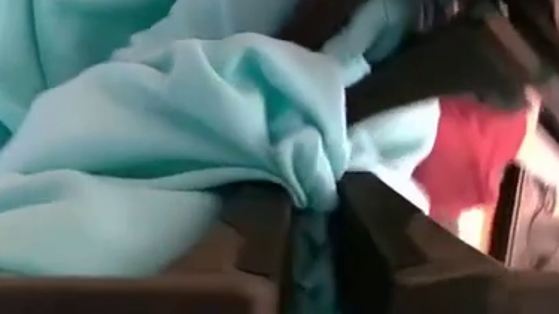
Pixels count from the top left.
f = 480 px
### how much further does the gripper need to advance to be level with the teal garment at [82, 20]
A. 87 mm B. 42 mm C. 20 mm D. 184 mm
A. 87 mm

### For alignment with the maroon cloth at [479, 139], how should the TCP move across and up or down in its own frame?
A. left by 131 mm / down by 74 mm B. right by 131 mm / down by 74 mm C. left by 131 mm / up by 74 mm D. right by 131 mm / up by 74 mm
B. right by 131 mm / down by 74 mm

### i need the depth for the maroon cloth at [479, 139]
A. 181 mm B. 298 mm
B. 298 mm

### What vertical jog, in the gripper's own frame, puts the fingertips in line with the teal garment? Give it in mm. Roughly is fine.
Up by 18 mm

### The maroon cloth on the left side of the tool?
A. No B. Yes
A. No

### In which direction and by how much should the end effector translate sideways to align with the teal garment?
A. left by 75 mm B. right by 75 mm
A. left by 75 mm

